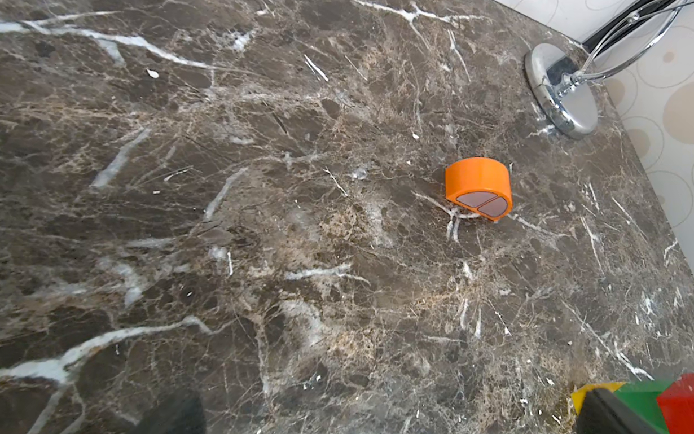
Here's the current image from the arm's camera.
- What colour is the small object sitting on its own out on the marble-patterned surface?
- It is orange with a pinkish face.
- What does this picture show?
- A dark brown marble-patterned surface holds a small orange object with a pinkish face, with a round shiny metal base near the wall and some brightly coloured shapes in the bottom right corner.
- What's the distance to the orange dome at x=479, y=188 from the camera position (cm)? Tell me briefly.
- Estimated at 31.3 centimetres.
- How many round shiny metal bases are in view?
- There is one.
